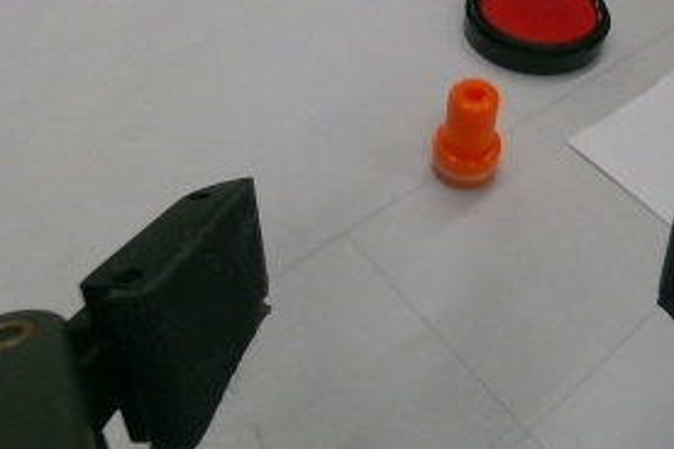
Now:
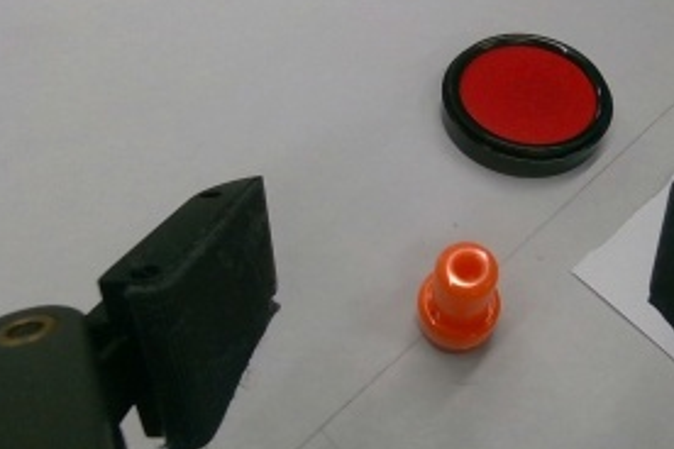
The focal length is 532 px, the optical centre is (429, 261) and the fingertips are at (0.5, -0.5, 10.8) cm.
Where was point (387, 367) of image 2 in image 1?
[404, 195]
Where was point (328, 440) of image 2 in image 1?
[352, 242]
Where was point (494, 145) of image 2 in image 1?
[508, 44]
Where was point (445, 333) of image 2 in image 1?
[453, 165]
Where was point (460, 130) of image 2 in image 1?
[478, 32]
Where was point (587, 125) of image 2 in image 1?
[588, 32]
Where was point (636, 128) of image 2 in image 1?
[632, 45]
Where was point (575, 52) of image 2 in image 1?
out of view
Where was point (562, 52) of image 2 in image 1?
out of view
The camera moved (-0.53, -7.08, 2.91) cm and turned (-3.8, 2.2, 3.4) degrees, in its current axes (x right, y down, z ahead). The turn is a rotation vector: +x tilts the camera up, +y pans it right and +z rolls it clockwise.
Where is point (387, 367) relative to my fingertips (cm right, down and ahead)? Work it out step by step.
Match in image 1: (404, 195)
Lens distortion: small
Corrected for the turn = (404, 195) rotated by (3.8, -2.2, -3.4) degrees = (378, 161)
Shift in y = 161 - 367 = -206 px
Pixels from centre = 161 - 261 = -100 px
Depth = (focal length * move down - pixels from centre * move ahead) / shift = (532 * (-7.08) - (-100) * 2.91) / (-206) = (-3766.56 - (-291)) / (-206) = -3475.56 / (-206) = 16.9 cm
Right of the camera = (x - centre x) * depth / focal length = (387 - 429) * 16.9 / 532 = -1.3 cm
Down from the camera = (y - centre y) * depth / focal length = (367 - 261) * 16.9 / 532 = 3.4 cm
From the fingertips = (right, down, depth) - fingertips = (-1.3, 3.4, 16.9) - (0.5, -0.5, 10.8) = (-1.8, 3.9, 6.1) cm
If I closed now, would that point be between the fingertips? no
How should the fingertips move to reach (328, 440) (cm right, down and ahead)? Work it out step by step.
Match in image 1: (352, 242)
Lens distortion: small
Corrected for the turn = (352, 242) rotated by (3.8, -2.2, -3.4) degrees = (329, 212)
Shift in y = 212 - 440 = -228 px
Pixels from centre = 212 - 261 = -49 px
Depth = (focal length * move down - pixels from centre * move ahead) / shift = (532 * (-7.08) - (-49) * 2.91) / (-228) = (-3766.56 - (-142.59)) / (-228) = -3623.97 / (-228) = 15.9 cm
Right of the camera = (x - centre x) * depth / focal length = (328 - 429) * 15.9 / 532 = -3.0 cm
Down from the camera = (y - centre y) * depth / focal length = (440 - 261) * 15.9 / 532 = 5.3 cm
From the fingertips = (right, down, depth) - fingertips = (-3.0, 5.3, 15.9) - (0.5, -0.5, 10.8) = (-3.5, 5.8, 5.1) cm
If I closed now, would that point be between the fingertips? no
